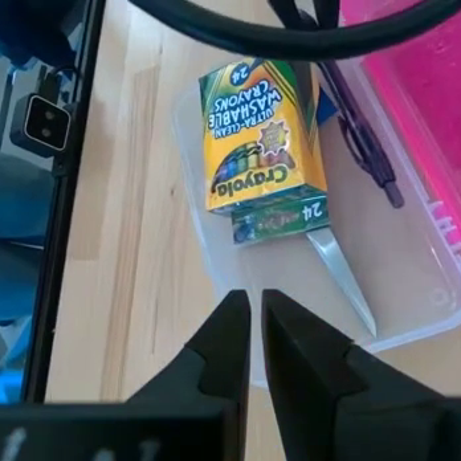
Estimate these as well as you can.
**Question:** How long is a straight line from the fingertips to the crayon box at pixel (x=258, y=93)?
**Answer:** 0.190 m.

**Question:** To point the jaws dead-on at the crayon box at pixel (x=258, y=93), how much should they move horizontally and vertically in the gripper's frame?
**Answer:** Right 0.013 m, up 0.046 m.

